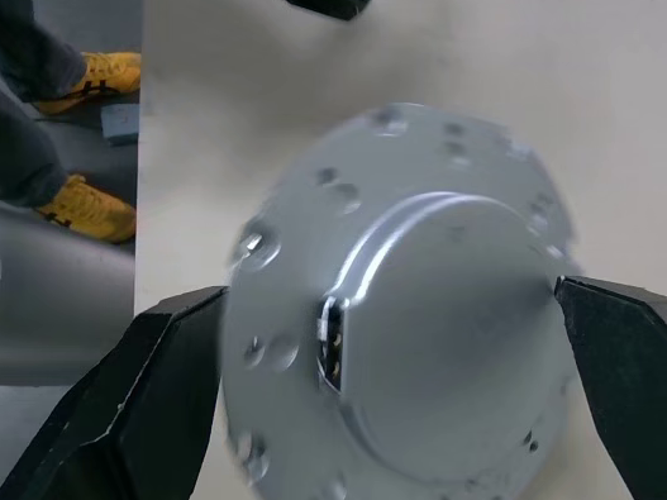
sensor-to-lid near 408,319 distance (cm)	9
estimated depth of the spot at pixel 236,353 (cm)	8
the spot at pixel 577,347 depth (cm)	9
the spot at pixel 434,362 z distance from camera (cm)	9
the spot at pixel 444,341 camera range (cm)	9
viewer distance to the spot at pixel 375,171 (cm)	9
